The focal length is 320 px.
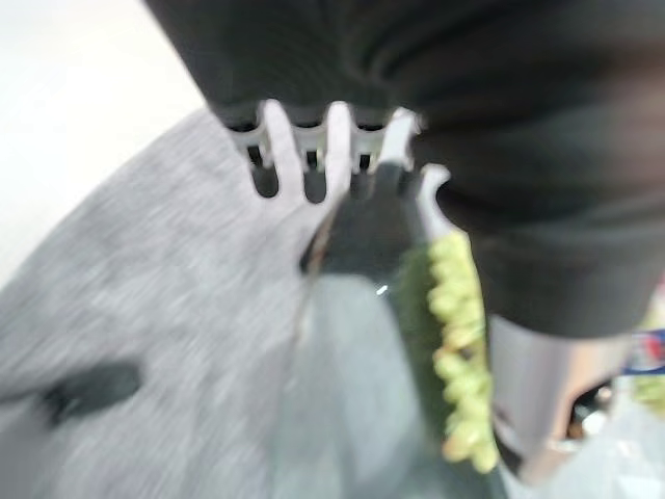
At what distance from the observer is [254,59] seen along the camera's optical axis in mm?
55

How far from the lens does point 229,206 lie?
683 millimetres

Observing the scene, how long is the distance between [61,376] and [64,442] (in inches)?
3.67

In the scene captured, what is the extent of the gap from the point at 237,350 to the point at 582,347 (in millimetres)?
601

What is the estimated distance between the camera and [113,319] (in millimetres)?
535

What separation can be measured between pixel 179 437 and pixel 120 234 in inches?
14.25

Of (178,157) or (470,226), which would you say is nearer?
(470,226)

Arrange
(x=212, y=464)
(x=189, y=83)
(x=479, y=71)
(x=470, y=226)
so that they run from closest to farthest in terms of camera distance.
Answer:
(x=479, y=71)
(x=470, y=226)
(x=212, y=464)
(x=189, y=83)

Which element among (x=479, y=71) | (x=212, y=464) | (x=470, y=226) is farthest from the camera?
(x=212, y=464)

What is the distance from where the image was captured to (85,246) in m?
0.544

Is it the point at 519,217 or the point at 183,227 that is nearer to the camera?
the point at 519,217

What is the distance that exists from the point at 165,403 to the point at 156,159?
457 mm

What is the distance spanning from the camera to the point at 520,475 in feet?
0.528

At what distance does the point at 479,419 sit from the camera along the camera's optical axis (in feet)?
0.939

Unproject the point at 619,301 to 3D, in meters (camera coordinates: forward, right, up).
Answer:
(0.067, 0.058, -0.007)

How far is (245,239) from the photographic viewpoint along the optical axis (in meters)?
0.679

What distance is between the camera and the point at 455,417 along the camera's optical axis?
0.295m

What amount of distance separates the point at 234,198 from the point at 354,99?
0.686 metres

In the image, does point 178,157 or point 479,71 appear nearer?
point 479,71

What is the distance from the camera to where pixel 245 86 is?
6.1 cm

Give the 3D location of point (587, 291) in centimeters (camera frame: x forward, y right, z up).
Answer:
(6.6, 5.0, -0.5)

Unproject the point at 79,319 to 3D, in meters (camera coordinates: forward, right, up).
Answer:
(0.513, -0.415, -0.082)

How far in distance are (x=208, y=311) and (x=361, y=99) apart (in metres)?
0.612
